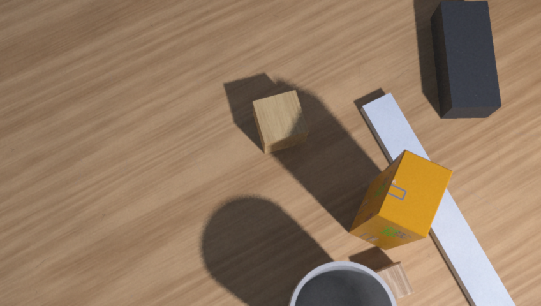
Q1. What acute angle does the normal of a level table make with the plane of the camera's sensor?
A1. 76 deg

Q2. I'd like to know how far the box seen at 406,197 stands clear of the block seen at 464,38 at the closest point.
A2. 9 cm

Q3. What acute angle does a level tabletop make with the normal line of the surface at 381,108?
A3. 90 deg

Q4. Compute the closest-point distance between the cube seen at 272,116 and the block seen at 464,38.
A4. 13 cm

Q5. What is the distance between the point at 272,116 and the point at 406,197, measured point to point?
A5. 16 cm

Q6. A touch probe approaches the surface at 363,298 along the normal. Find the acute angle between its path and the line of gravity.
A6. 83 deg

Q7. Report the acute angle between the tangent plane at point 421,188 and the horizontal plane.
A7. 0 deg

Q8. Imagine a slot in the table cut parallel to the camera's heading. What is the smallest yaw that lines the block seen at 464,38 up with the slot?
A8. 4 deg

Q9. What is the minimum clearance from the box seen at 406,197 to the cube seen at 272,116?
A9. 7 cm

